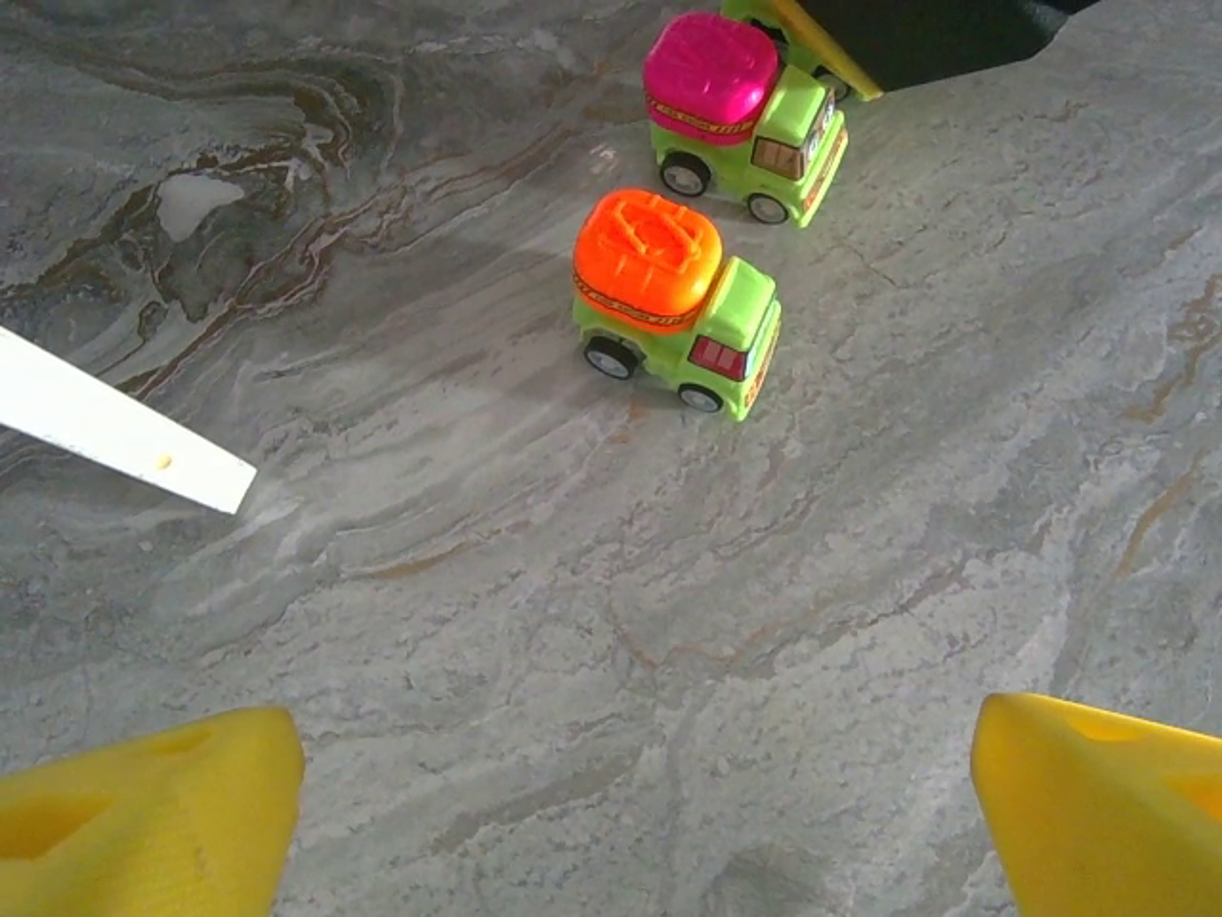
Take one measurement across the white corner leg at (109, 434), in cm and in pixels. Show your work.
Actual span ≈ 1.1 cm
Edges: (96, 460), (130, 398)
Span in pixels = sqrt((130 - 96)^2 + (460 - 398)^2) = 71 px
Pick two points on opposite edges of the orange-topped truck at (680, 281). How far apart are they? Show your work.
Actual span ≈ 3.6 cm
Edges: (647, 370), (705, 218)
Span in pixels = sqrt((705 - 647)^2 + (370 - 218)^2) = 163 px
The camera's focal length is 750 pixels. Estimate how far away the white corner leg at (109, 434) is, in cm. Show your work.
Depth = focal length * actual span / span in pixels = 750 * 1.1 / 71 = 11.6 cm
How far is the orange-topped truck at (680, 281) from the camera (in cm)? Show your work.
Depth = focal length * actual span / span in pixels = 750 * 3.6 / 163 = 16.6 cm
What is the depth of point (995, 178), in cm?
20.2
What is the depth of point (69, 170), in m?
0.194
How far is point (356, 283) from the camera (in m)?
0.187
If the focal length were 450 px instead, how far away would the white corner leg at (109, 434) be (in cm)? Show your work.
Depth = focal length * actual span / span in pixels = 450 * 1.1 / 71 = 7.0 cm
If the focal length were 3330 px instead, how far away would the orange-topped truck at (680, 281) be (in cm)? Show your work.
Depth = focal length * actual span / span in pixels = 3330 * 3.6 / 163 = 73.5 cm
